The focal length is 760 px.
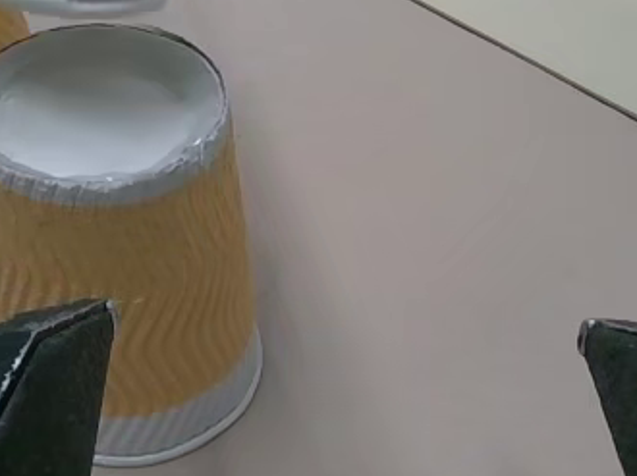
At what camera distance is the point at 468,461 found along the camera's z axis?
0.193 m

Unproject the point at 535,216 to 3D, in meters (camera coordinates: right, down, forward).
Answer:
(0.074, -0.007, 0.263)

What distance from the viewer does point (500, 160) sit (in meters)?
0.283

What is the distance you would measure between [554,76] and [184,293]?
0.224m

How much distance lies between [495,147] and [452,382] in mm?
111

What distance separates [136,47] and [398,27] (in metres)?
0.199

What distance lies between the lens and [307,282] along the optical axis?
0.231 meters

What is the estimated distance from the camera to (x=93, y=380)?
0.304 feet

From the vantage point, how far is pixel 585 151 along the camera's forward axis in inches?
11.51

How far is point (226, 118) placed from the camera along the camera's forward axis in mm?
154

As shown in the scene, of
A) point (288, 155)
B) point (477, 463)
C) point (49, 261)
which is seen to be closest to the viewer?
point (49, 261)

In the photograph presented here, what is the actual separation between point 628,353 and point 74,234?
99mm

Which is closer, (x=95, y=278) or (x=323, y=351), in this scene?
(x=95, y=278)

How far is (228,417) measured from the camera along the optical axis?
0.192m

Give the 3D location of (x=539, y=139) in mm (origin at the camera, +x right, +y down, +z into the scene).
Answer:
(84, -37, 294)

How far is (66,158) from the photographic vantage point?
14.3 cm

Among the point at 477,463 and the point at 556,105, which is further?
the point at 556,105

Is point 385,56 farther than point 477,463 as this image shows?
Yes

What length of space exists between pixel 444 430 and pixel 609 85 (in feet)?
0.616

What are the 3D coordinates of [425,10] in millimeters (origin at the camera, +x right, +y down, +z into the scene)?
(48, -103, 354)

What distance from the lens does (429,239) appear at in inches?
9.80

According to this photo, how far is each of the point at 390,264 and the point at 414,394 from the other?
4.8 centimetres

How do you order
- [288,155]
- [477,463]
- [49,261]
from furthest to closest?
[288,155], [477,463], [49,261]
